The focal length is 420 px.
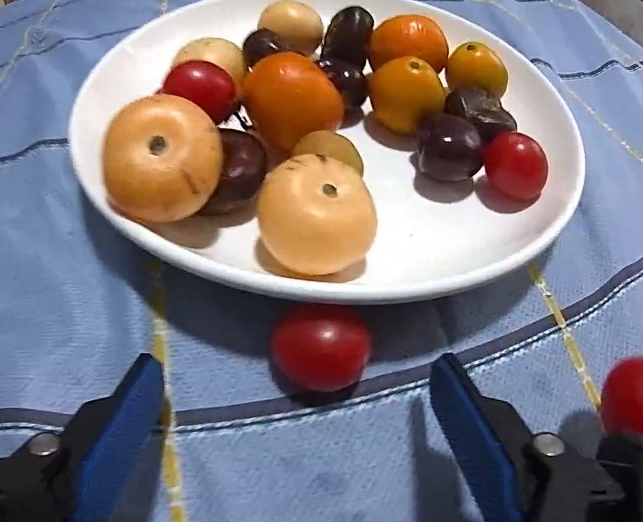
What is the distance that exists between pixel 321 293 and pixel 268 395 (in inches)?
1.75

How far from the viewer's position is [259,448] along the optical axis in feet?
0.406

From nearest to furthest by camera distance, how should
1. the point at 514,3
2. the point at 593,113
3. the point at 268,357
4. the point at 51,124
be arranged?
the point at 268,357 → the point at 51,124 → the point at 593,113 → the point at 514,3

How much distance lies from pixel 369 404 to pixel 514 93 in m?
0.197

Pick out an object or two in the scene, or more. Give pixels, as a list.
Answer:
- white plate [438, 274]

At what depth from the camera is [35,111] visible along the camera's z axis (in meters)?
0.224

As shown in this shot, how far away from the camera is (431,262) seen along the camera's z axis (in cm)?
15.7

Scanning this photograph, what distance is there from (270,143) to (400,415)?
0.393ft

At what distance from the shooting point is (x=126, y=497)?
109mm

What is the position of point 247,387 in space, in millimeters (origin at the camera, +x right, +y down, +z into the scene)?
(-25, 43, 136)

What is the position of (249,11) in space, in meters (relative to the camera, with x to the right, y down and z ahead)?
(-0.047, -0.172, 0.249)

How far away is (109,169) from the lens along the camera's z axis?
0.121m

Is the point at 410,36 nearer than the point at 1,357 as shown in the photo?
No

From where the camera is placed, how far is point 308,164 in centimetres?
13.4

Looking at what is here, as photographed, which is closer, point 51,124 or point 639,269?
point 639,269

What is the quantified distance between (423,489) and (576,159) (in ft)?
0.504

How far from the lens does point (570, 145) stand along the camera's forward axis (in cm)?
17.4

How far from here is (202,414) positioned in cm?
12.9
